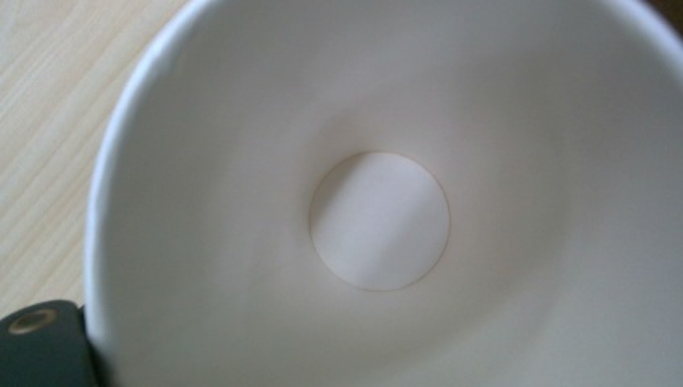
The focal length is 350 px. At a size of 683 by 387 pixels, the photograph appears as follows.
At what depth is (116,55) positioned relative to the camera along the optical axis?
0.522 ft

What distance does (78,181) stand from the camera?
0.523ft

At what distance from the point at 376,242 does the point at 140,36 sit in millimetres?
141

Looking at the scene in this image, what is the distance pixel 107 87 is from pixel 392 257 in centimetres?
14.8

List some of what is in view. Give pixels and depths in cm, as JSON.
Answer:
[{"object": "cup", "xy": [379, 221], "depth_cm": 12.9}]

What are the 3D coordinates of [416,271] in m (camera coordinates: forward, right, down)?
(0.128, 0.027, 0.029)

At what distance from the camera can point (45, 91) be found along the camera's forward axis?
0.160 meters

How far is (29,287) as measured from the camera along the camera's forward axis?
0.161 m

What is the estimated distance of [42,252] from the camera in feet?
0.526

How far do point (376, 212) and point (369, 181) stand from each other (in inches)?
0.45

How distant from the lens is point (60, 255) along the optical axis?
0.525ft

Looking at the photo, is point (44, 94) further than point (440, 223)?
Yes

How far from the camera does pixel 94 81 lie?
0.523ft

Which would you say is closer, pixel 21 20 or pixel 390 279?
pixel 390 279

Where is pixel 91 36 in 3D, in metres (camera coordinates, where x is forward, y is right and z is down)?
(0.160, -0.116, -0.073)

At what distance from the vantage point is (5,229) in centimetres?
16.1

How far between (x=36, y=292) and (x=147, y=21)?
13.5 centimetres
